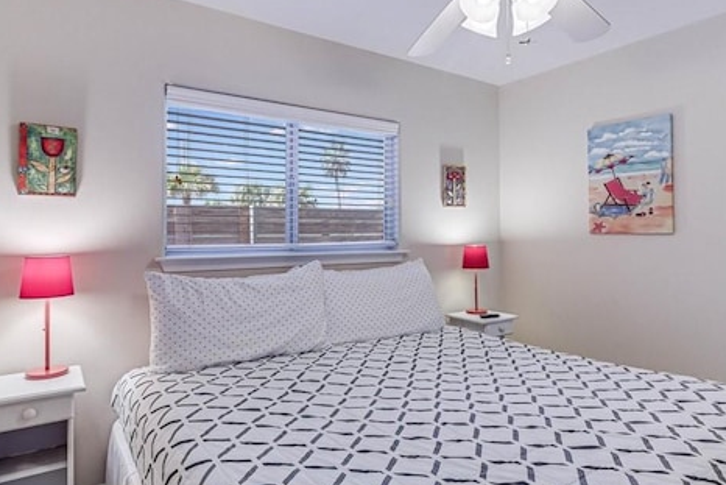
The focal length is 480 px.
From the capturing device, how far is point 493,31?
192 cm

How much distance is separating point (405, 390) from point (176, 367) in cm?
100

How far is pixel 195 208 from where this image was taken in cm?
264

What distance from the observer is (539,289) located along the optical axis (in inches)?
144

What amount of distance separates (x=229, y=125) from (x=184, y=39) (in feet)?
1.59

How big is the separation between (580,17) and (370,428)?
5.47 ft

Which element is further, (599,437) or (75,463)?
(75,463)

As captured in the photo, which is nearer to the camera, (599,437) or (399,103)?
(599,437)

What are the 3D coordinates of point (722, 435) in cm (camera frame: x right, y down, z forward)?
(102, 55, 135)

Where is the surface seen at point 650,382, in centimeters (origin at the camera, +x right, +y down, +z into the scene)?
(111, 54, 184)

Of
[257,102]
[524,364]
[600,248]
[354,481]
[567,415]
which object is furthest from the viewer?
[600,248]

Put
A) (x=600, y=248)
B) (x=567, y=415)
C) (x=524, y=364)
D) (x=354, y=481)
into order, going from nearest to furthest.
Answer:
(x=354, y=481) → (x=567, y=415) → (x=524, y=364) → (x=600, y=248)

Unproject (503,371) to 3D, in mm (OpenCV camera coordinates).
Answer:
(598, 549, 2031)

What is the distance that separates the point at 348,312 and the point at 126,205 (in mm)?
1250

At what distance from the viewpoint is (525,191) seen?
147 inches

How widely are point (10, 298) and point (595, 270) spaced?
11.0ft

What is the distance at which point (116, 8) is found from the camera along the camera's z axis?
2359 millimetres

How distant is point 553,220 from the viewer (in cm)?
355

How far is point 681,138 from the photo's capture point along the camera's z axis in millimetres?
2821

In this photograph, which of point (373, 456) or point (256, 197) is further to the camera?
point (256, 197)

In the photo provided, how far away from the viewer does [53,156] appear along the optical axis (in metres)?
2.18

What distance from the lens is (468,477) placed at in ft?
3.84

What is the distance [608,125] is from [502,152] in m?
0.89
